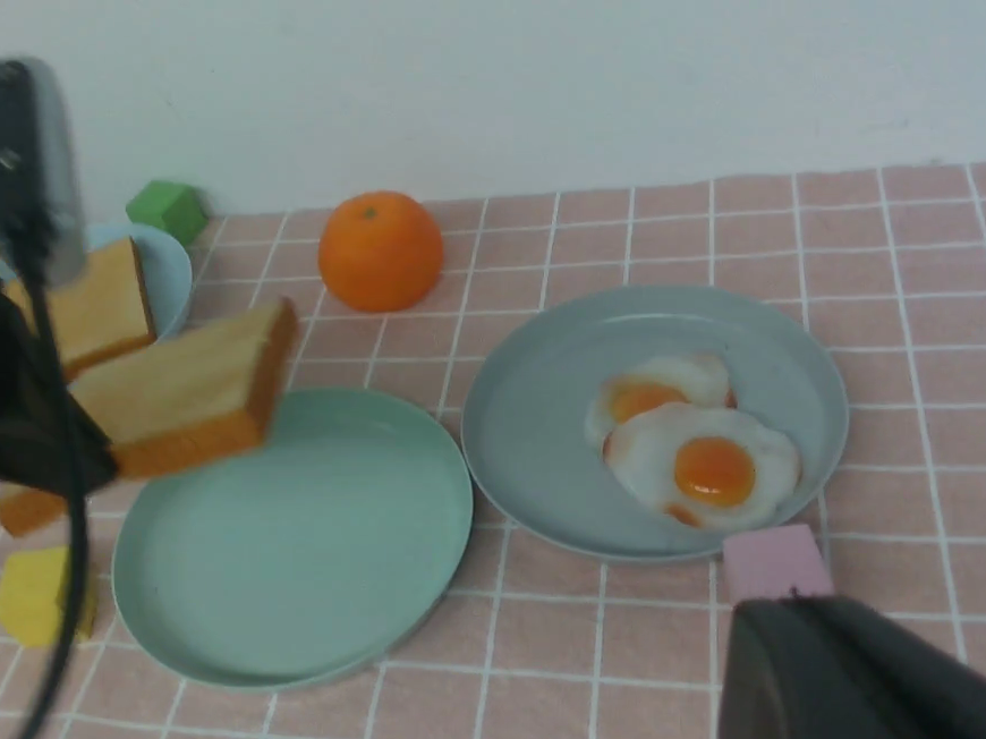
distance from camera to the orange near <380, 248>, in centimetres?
About 59.4 centimetres.
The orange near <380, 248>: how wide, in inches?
Probably around 3.0 inches.
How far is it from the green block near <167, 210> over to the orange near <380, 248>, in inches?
It's about 7.8 inches.
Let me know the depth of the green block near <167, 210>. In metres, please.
About 0.716 metres from the camera.
